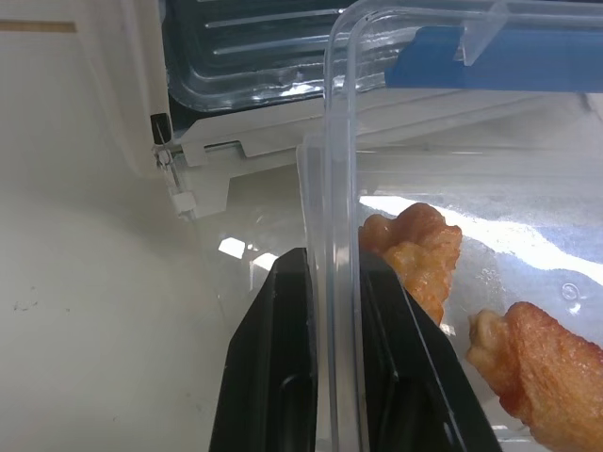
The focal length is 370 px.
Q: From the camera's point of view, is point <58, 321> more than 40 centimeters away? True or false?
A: False.
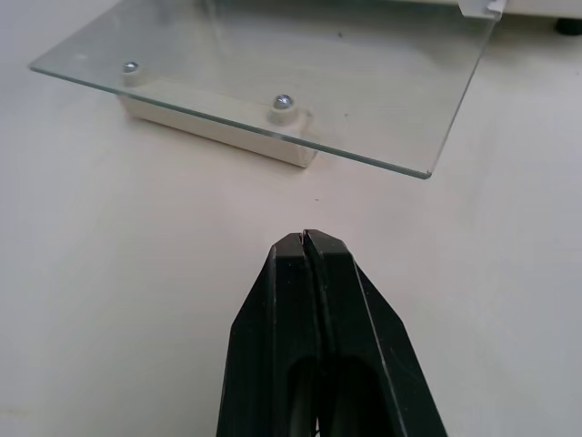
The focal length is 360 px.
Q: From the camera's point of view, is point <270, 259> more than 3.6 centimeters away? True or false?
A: True.
